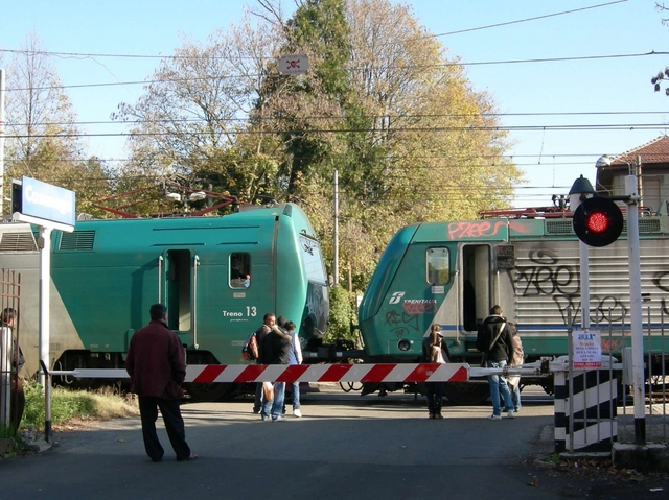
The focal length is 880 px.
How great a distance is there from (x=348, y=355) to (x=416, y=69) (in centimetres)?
2261

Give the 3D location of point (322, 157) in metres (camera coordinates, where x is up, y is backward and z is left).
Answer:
(3.50, -33.03, 0.45)

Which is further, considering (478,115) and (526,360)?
(478,115)

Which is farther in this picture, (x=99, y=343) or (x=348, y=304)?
(x=348, y=304)

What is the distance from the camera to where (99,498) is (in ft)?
25.1

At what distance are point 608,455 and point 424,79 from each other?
3009 cm

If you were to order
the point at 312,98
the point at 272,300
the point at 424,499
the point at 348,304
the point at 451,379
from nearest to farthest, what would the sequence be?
the point at 424,499 → the point at 451,379 → the point at 272,300 → the point at 348,304 → the point at 312,98

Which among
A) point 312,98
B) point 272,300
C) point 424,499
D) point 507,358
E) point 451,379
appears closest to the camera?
point 424,499

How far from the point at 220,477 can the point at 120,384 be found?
8.92m

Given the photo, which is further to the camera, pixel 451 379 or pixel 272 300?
pixel 272 300

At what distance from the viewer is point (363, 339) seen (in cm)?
1647

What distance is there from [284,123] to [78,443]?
22.3m

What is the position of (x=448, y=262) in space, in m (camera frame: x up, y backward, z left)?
(-0.23, -15.98, -2.08)

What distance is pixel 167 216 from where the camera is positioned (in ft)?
59.5

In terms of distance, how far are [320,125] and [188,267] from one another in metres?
16.1

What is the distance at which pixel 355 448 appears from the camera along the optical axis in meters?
10.4

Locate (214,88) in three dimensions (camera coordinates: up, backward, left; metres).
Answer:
(5.60, -30.38, 4.14)

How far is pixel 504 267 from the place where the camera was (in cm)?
1591

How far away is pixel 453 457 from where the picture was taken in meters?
9.77

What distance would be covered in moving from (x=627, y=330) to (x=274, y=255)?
6.46m

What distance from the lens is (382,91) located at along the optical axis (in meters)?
36.8

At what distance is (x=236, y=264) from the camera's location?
55.0 feet

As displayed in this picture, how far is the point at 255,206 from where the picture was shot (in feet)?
59.3
